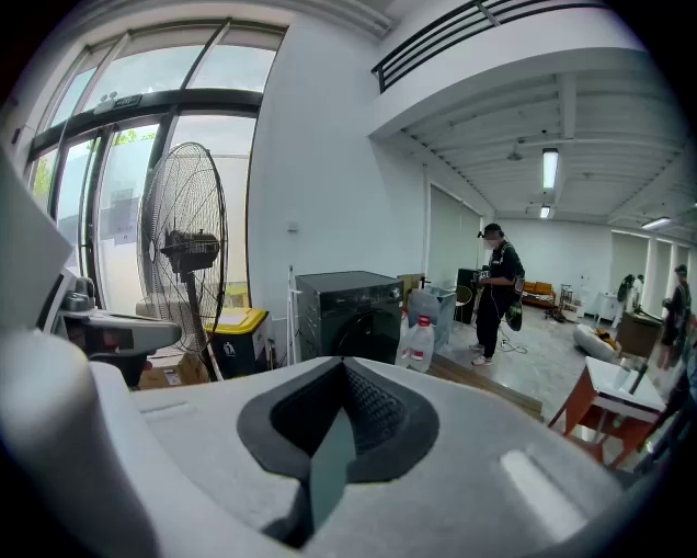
1. Is it the surface at column 399, row 314 or the surface at column 320, row 219 that's closer to the camera?
surface at column 399, row 314
2. What's the depth of the surface at column 483, row 296 in this frame, in metres? Leave out the unit.
1.62
3. Okay, the surface at column 415, row 254 versus the surface at column 343, row 322: which one's closer to the camera?
surface at column 343, row 322
4. What's the distance from my viewpoint to the surface at column 499, row 260, in metres? Leave out the unit.
1.43
5. How far back from the lens is the surface at column 350, row 262, in metres? Leave out the unit.
1.69
6. Determine the distance from the surface at column 499, row 260 to the surface at column 415, row 254. In metres, please. Leave out the unit.
1.09
